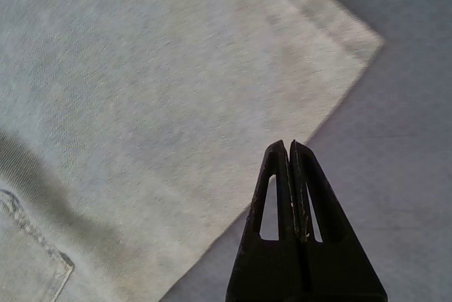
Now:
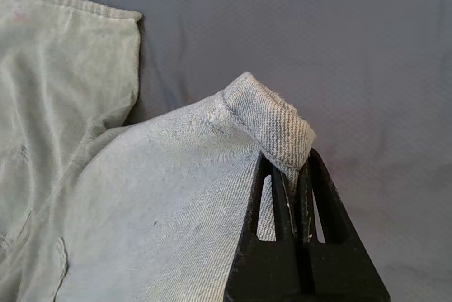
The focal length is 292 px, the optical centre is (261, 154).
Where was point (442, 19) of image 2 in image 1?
out of view
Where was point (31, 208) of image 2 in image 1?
out of view
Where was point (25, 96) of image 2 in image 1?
out of view
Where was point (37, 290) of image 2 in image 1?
out of view
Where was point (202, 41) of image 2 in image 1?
out of view
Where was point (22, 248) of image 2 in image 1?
out of view
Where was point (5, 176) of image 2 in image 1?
out of view
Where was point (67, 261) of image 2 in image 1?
out of view
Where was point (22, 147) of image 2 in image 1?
out of view
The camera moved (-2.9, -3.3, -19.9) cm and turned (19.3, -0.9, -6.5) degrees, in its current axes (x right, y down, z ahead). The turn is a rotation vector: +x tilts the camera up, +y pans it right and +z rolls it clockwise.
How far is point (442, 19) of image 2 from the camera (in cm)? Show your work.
In image 1: out of view, so can't triangulate
Estimated depth ≈ 33.8 cm
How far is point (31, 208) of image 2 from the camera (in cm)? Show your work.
In image 1: out of view, so can't triangulate
Estimated depth ≈ 41.0 cm
